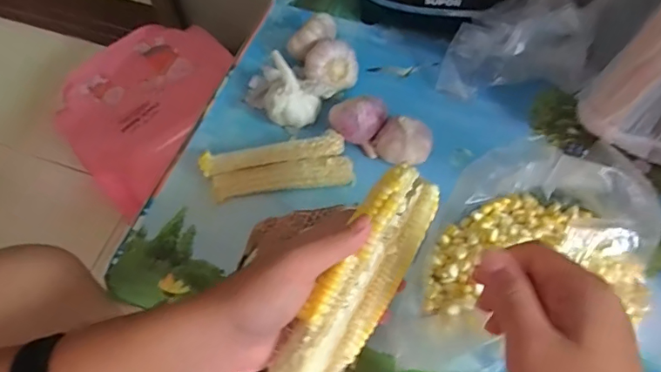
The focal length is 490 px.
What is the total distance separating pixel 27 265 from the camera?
1.201ft

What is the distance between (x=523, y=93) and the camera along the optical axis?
51.9 cm

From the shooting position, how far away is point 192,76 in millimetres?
902

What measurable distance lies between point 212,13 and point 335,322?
35.58 inches

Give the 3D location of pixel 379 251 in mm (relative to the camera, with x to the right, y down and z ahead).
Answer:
(32, 43, 323)

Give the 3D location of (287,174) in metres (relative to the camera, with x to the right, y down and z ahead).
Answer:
(-0.041, -0.010, 0.464)

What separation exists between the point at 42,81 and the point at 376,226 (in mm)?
1192

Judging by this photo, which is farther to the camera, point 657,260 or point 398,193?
point 657,260

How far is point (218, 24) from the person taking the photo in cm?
107.0

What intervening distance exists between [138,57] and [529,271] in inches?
32.97

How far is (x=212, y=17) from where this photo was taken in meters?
1.058

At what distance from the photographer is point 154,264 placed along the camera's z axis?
1.457ft

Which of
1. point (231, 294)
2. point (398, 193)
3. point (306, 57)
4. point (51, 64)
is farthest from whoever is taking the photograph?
point (51, 64)

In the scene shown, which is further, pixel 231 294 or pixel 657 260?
pixel 657 260

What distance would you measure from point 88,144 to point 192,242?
1.634 feet

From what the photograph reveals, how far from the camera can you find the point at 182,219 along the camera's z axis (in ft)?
1.513

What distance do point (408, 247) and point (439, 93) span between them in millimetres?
244

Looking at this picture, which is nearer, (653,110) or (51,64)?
(653,110)

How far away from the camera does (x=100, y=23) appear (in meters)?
1.469

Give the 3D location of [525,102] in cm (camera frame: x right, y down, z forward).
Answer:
(20.0, -8.6, 51.5)

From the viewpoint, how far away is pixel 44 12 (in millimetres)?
1440

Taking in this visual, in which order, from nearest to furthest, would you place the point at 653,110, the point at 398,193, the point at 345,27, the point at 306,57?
the point at 398,193 → the point at 653,110 → the point at 306,57 → the point at 345,27

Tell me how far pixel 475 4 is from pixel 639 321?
0.324 metres
